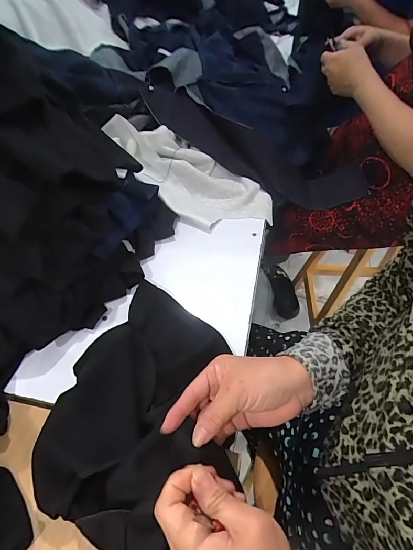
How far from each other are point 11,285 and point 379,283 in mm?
442

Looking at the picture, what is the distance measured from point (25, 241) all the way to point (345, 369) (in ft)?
1.288

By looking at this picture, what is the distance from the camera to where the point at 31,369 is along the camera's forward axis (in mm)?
459

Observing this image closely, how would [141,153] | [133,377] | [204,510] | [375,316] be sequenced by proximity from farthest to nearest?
[141,153] → [133,377] → [375,316] → [204,510]

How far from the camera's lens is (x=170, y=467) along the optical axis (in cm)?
32.8

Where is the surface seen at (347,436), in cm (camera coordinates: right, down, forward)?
(13.6, 15.6, 32.4)

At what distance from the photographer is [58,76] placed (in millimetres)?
680

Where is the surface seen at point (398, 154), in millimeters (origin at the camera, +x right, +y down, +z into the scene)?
(371, -233, 650)

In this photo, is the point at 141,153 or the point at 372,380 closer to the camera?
the point at 372,380

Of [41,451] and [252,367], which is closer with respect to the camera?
[252,367]

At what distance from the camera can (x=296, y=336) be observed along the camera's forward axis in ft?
1.838

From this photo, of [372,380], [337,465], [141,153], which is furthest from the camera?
[141,153]

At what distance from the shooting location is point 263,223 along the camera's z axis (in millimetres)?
634

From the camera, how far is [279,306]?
1.318 metres

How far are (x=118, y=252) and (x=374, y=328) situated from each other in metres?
0.365

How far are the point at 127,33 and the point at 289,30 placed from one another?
0.788 metres

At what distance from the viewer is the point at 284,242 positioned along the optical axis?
2.729 ft

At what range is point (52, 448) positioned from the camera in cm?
34.2

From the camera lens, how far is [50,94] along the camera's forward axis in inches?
19.02

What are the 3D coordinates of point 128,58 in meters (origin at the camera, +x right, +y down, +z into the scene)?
(-0.202, -0.558, 0.866)

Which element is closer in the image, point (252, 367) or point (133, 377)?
point (252, 367)

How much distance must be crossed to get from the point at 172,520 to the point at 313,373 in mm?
164

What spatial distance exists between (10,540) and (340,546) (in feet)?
1.081
